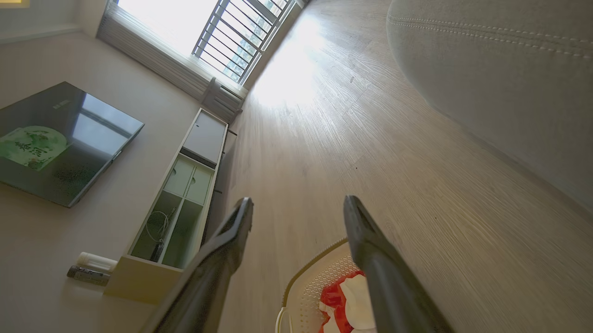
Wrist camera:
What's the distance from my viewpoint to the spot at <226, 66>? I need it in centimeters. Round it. 381 cm
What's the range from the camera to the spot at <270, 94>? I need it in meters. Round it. 2.39 m
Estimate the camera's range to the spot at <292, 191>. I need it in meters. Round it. 1.09 m
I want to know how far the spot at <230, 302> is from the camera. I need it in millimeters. 1082 mm
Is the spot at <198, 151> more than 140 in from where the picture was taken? No
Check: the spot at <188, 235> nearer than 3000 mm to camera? Yes
